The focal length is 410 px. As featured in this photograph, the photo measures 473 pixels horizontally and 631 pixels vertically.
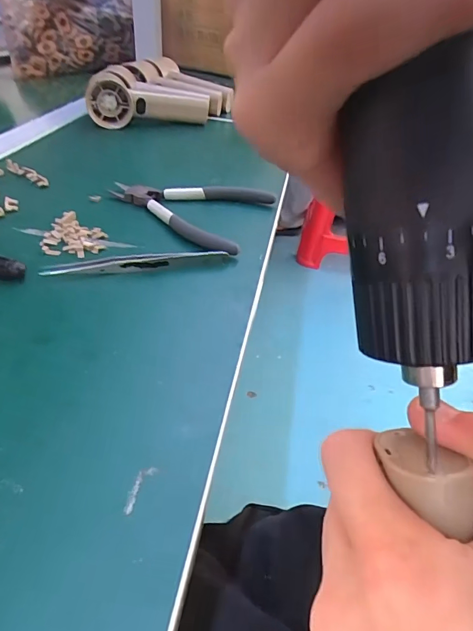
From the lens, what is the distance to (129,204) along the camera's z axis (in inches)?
14.78

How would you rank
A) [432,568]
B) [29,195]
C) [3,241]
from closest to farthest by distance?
[432,568], [3,241], [29,195]

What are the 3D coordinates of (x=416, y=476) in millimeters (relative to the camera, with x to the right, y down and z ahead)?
(48, 43, 110)

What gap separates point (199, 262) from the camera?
12.10 inches

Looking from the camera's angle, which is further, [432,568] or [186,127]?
[186,127]

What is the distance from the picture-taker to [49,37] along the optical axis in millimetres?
732

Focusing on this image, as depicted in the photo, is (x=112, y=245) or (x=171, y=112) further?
(x=171, y=112)

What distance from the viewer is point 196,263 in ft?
1.01

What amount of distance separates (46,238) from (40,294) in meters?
0.07

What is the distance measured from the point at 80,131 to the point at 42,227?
245 mm

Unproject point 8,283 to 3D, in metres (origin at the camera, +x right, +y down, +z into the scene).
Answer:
(-0.152, -0.021, 0.274)

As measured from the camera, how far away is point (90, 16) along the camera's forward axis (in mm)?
755

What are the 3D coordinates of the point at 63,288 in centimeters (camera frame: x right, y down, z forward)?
(-11.5, -1.8, 27.2)

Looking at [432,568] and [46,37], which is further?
[46,37]

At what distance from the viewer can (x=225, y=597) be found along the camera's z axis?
0.780 ft

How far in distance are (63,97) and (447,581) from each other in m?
0.93

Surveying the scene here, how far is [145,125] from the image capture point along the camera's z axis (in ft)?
1.79

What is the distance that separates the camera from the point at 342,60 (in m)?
0.08

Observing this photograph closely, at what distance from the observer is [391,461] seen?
0.391 feet

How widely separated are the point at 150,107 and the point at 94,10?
0.38 m

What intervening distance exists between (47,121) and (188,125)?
0.18m

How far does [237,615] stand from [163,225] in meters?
0.28

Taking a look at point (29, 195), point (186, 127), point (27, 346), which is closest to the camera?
point (27, 346)
